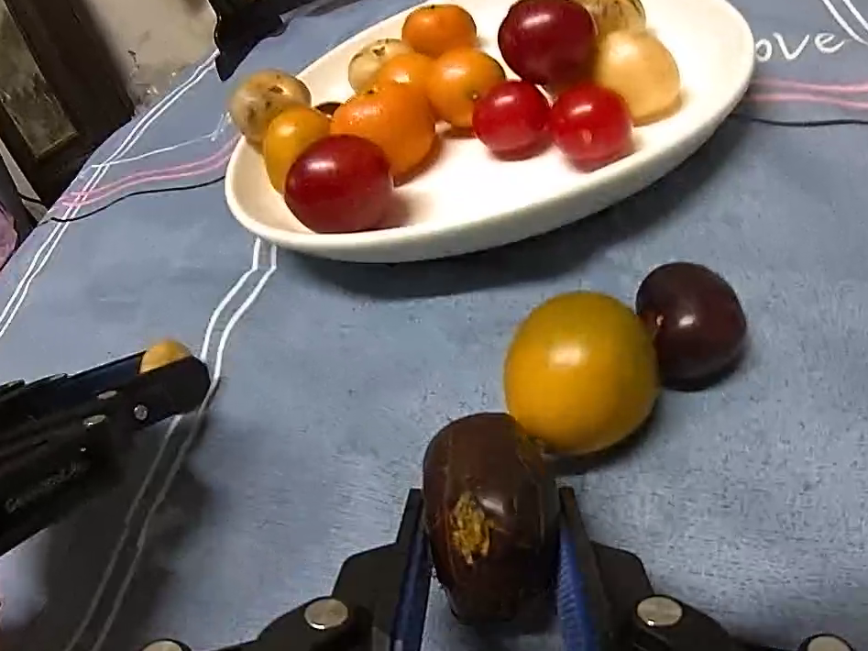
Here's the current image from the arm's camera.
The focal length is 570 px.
The estimate for the length of the dark brown wrinkled fruit at (489, 487) is 4.4 cm.
A string stretched from the dark brown wrinkled fruit at (489, 487) to the black stand at (245, 19) would measure 65.0 cm.
The span of the dark brown wrinkled fruit at (489, 487) from edge to edge is 2.6 cm.
